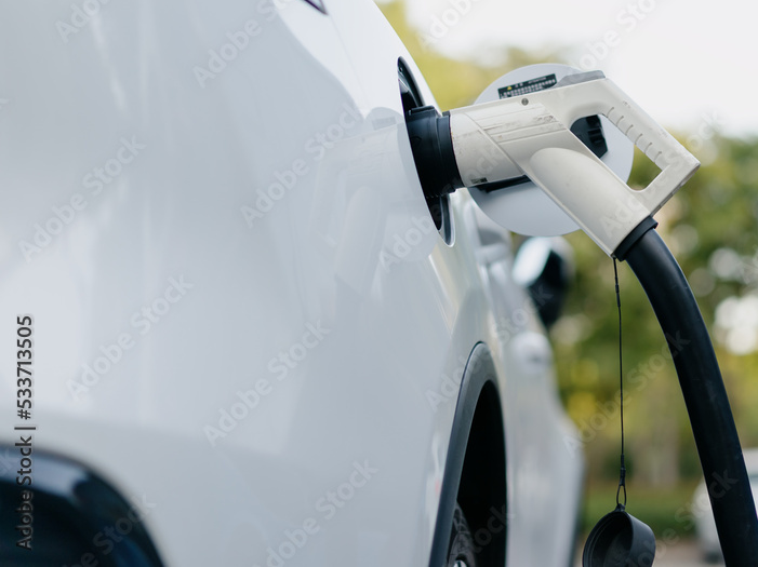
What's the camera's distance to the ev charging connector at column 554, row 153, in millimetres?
Depth: 1185 millimetres.
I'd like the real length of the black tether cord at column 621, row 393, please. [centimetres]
close to 21.6 centimetres
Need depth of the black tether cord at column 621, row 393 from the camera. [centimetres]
116.1 centimetres.
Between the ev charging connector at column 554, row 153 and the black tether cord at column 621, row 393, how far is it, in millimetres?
Roughly 204 millimetres in a straight line.
